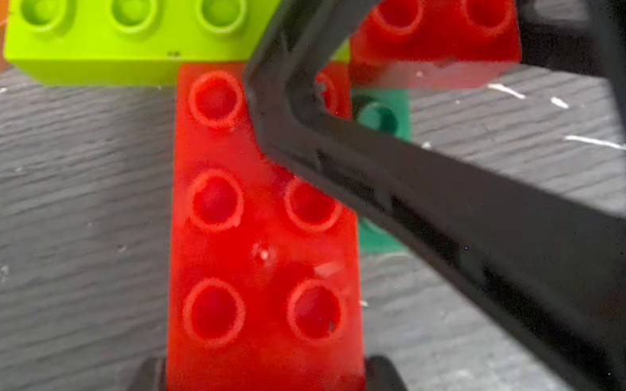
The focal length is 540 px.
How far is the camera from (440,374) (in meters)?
0.134

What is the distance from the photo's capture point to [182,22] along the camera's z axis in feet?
0.305

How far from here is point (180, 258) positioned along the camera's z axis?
88mm

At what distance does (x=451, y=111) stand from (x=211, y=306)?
0.266 feet

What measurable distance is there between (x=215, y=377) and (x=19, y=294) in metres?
0.063

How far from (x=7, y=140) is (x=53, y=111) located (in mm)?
12

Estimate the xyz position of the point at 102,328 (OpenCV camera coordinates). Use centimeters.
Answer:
(-4.8, 2.7, 12.3)

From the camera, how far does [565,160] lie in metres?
0.142

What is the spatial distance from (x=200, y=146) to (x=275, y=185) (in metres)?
0.014

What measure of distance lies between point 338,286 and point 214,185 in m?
0.025

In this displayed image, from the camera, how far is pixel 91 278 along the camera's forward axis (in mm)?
124

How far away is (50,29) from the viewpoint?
0.086 m

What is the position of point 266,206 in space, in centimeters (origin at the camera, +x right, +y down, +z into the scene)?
(-0.8, 0.1, 9.2)

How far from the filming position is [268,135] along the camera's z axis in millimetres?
88

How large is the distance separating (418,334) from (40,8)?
105 millimetres

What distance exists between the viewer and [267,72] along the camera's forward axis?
0.085m

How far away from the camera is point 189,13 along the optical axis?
0.307 ft

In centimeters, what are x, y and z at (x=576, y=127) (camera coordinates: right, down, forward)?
(6.6, -1.8, 14.3)
